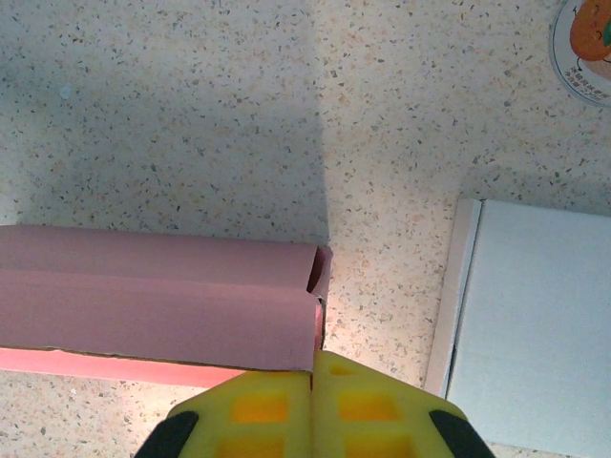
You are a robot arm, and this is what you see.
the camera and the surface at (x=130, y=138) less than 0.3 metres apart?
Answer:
Yes.
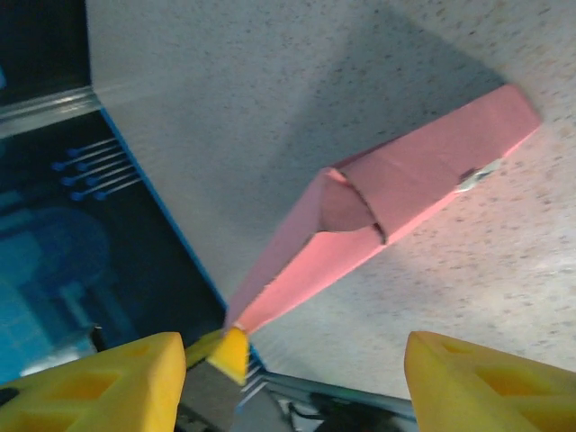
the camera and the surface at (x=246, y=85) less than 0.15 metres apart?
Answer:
No.
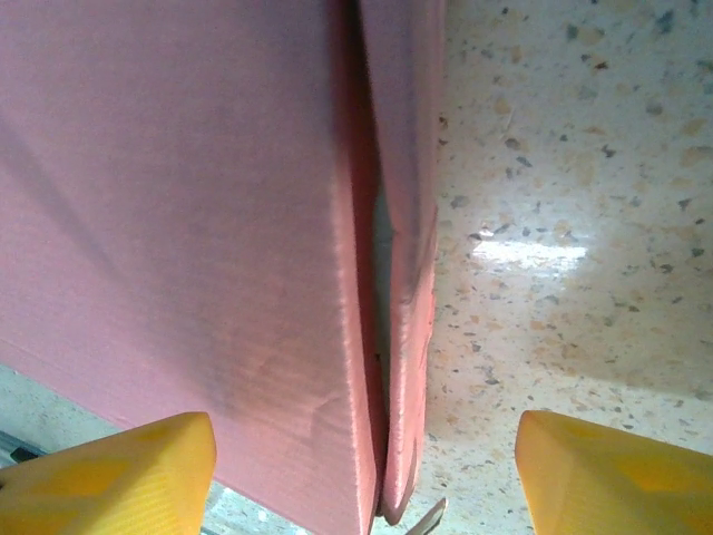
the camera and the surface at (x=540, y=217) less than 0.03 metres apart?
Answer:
No.
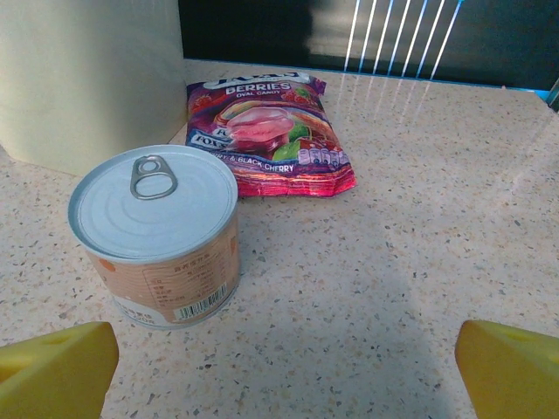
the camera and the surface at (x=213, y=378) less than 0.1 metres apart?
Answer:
No.
